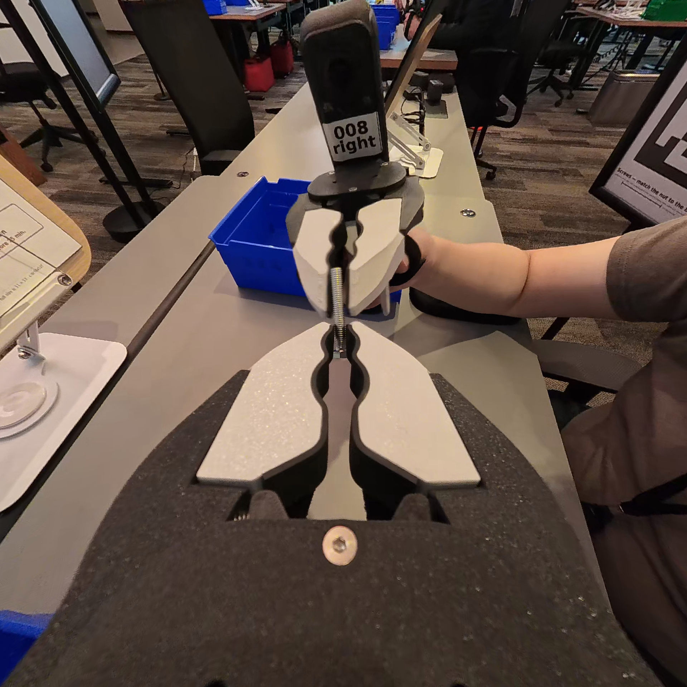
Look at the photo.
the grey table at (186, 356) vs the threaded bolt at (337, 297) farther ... grey table
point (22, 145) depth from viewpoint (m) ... 2.38
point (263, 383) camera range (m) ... 0.09
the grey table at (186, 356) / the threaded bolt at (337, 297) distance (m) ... 0.36
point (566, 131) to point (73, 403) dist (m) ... 4.26
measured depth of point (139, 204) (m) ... 1.89
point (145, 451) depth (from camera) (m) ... 0.34
